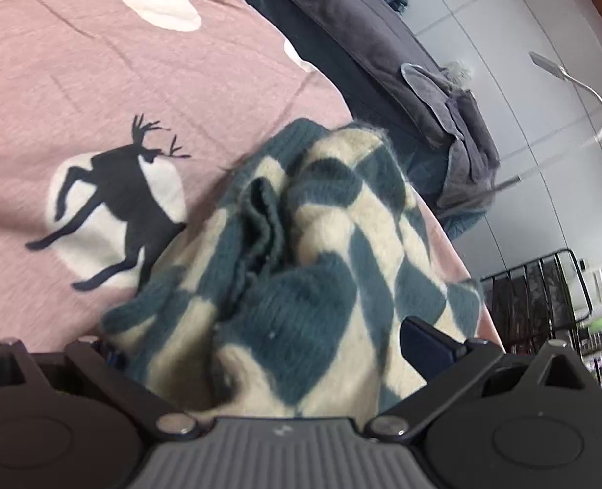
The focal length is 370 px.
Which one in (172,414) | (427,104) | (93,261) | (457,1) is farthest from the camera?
(457,1)

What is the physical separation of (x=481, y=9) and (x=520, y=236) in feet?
3.23

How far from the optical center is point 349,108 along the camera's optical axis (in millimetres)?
784

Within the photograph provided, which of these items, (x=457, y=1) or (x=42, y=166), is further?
(x=457, y=1)

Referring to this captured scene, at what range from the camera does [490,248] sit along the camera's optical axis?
4.967ft

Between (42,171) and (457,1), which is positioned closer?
(42,171)

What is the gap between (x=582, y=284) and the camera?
3.500 feet

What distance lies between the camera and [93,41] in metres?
0.16

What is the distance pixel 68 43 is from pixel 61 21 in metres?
0.02

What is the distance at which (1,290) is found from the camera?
0.10m

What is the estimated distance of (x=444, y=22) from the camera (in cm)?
125.7

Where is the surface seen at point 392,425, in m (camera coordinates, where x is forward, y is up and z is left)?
(0.064, -0.035, -0.018)

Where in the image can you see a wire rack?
(538, 297)

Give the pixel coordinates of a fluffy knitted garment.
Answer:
(307, 258)

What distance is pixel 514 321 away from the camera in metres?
1.17

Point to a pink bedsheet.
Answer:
(8,87)

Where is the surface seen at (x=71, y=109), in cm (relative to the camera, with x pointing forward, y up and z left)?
(13.9, 6.2, 10.6)

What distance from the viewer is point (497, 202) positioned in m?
1.43

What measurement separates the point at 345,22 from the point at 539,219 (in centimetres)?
119.8

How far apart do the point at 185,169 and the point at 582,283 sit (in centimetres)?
143.3
